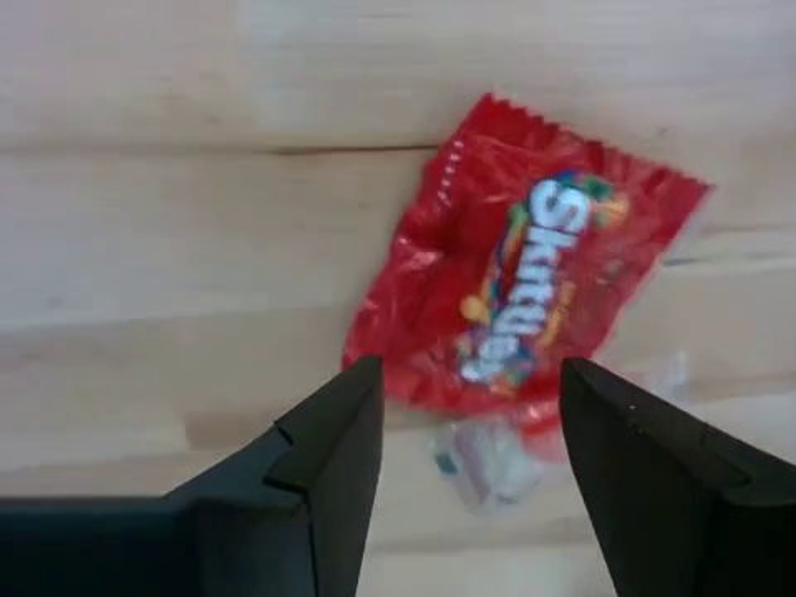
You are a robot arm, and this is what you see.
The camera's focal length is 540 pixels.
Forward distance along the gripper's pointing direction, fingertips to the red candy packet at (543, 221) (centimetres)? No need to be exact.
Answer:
approx. 3 cm
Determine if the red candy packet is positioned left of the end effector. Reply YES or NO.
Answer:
NO
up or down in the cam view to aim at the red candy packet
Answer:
up
